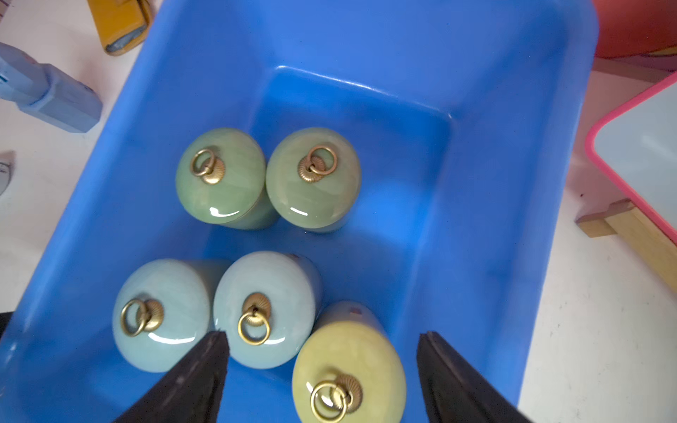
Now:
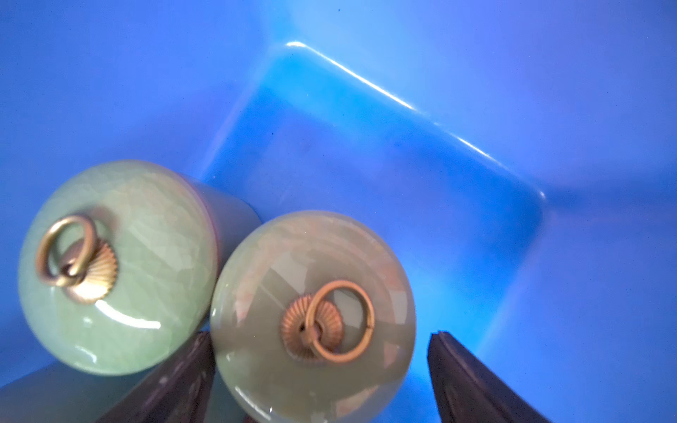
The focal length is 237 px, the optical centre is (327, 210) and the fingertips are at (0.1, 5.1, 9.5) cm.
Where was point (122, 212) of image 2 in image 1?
[223, 147]
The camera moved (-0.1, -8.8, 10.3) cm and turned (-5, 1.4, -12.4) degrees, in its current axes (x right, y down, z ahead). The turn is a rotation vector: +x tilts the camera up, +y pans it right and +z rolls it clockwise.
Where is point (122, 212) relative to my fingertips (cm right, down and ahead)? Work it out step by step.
Same point in image 1: (223, 147)
Lens distortion: small
Corrected for the turn = (223, 147) rotated by (5, -1.4, 12.4) degrees = (232, 101)
Disparity in y = 101 - 212 = -111 px
Pixels from centre = 101 - 210 = -109 px
Depth = (focal length * move down - pixels from centre * move ahead) / disparity = (237 * (-8.8) - (-109) * 10.3) / (-111) = (-2085.6 - (-1122.7)) / (-111) = -962.9 / (-111) = 8.7 cm
Right of the camera = (x - centre x) * depth / focal length = (122 - 327) * 8.7 / 237 = -7.5 cm
Down from the camera = (y - centre y) * depth / focal length = (212 - 210) * 8.7 / 237 = 0.1 cm
Offset = (right, down, depth) - fingertips = (-7.5, 0.1, 8.7) - (0.1, 5.1, 9.5) = (-7.6, -5.0, -0.8) cm
Is that point where the fingertips would close? no
